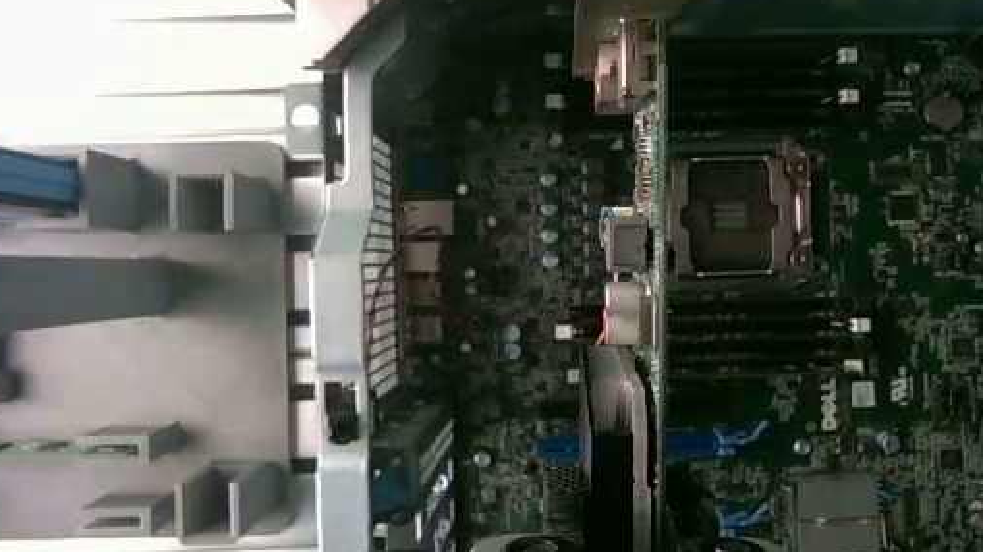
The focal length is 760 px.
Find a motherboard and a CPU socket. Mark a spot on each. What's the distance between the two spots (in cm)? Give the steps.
Motherboard: pixel (827, 261), depth: about 39.3 cm
CPU socket: pixel (740, 207), depth: about 39.0 cm
Offset in the image plane: about 5.3 cm
Depth offset = 39.3 - 39.0 = 0.3 cm
Total distance = sqrt(offset in the image plane^2 + depth offset^2) = sqrt(5.3^2 + 0.3^2) = 5.3 cm
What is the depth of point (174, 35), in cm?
40.7
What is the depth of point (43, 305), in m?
0.299
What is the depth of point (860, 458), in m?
0.393
